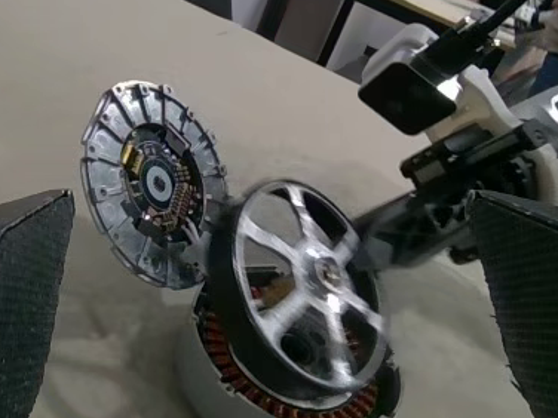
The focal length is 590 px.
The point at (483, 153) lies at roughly 27.1 centimetres from the camera.
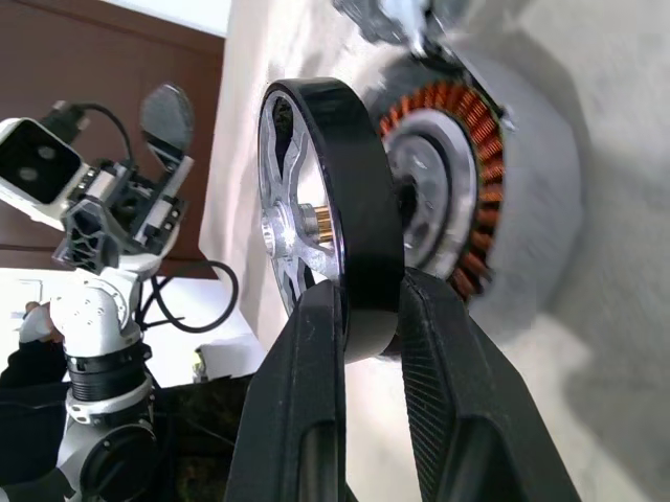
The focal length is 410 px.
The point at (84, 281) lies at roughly 30.2 centimetres from the camera.
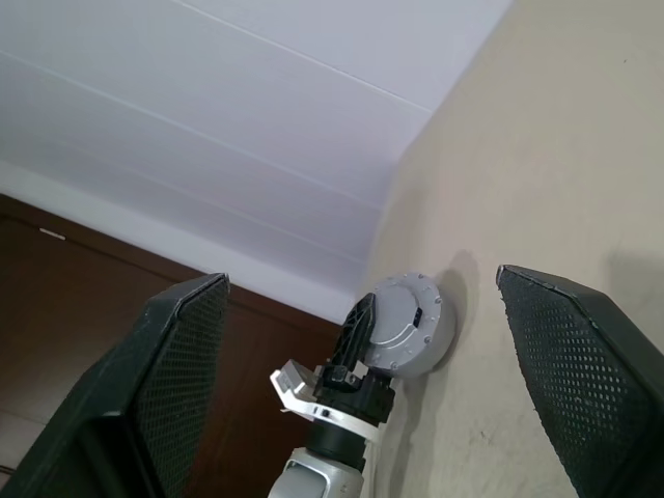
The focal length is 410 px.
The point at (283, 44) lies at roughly 72.5 centimetres from the camera.
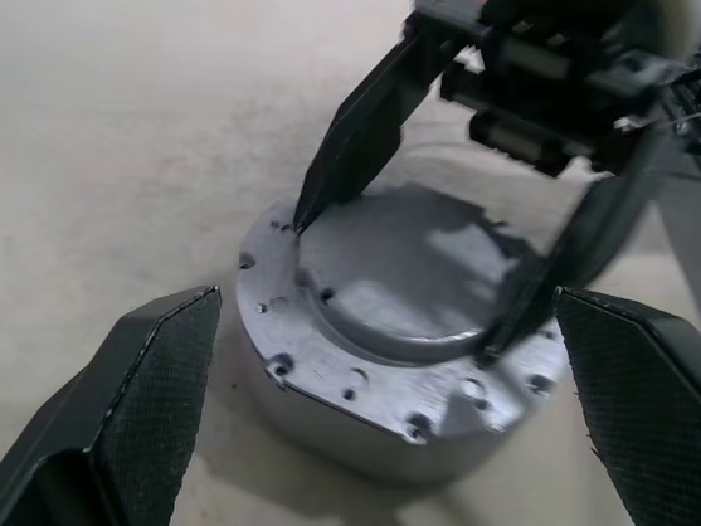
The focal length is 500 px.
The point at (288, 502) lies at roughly 12.6 centimetres from the camera.
